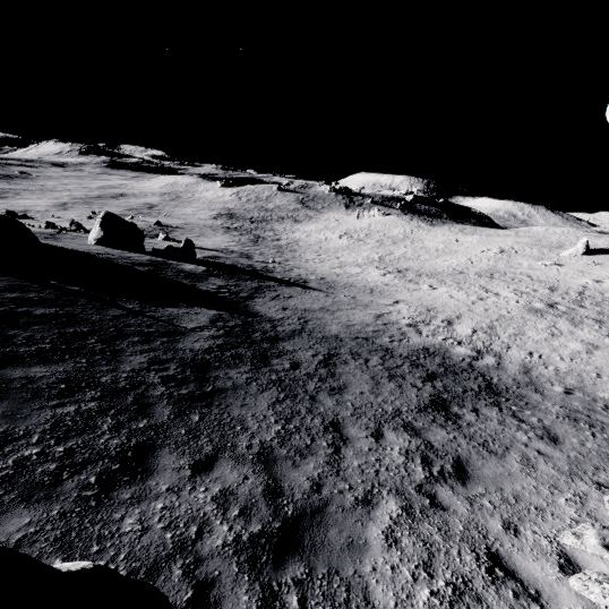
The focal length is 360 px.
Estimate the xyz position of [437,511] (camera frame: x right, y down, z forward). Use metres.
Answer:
(2.32, 3.57, 6.16)

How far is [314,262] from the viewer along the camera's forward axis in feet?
158

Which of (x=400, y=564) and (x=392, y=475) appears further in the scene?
(x=392, y=475)

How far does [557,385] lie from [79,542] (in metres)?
15.7

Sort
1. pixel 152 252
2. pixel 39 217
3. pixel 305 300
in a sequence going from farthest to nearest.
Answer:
pixel 39 217
pixel 152 252
pixel 305 300

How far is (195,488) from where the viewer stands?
225 inches

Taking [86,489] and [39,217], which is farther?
[39,217]

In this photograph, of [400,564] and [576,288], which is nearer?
[400,564]

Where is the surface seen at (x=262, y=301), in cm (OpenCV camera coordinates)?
(-219, -16, 1939)

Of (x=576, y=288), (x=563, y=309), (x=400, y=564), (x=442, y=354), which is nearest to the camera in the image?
(x=400, y=564)

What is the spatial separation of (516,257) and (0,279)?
166 ft

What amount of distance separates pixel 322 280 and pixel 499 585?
2655cm

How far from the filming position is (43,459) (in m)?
5.55

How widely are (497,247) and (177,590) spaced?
2208 inches

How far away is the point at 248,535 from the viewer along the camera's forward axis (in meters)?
5.03

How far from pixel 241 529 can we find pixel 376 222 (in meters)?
78.3

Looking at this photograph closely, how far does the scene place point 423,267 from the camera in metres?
45.1

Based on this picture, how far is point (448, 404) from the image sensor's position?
36.3 feet

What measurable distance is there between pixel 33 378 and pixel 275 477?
5.19 meters

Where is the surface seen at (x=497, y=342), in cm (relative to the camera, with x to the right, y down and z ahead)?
(1007, 196, 1824)

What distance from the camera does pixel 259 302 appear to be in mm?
19054

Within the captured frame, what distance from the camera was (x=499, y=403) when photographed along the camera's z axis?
38.6ft

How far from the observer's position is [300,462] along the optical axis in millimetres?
6941
